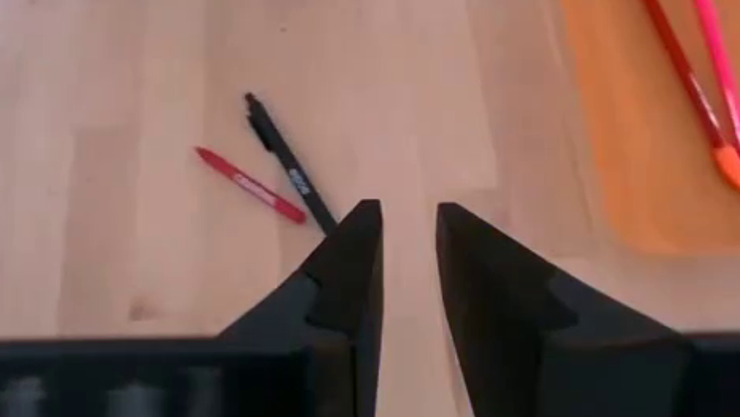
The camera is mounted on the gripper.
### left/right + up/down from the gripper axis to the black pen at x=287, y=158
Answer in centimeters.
left 6.1 cm and down 7.3 cm

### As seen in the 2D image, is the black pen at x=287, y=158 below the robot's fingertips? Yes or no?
no

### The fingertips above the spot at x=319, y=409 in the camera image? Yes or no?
yes

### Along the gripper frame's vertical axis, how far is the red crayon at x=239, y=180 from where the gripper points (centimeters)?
down 8.7 cm

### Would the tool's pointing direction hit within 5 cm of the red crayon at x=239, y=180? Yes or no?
no

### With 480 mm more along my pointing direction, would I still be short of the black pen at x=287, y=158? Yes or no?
no

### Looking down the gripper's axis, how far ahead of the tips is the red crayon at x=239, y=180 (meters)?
0.205 m

